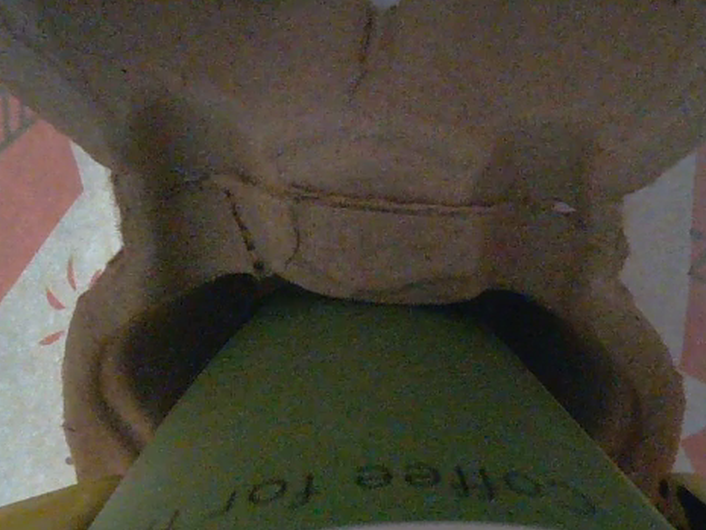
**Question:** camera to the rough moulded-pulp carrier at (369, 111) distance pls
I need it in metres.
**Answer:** 0.092

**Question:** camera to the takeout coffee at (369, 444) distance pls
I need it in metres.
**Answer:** 0.063

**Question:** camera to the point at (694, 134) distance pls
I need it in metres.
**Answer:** 0.091

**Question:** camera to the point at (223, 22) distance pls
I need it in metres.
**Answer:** 0.088

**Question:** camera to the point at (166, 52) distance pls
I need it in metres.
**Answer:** 0.088

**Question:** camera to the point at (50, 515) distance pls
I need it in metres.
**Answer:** 0.078

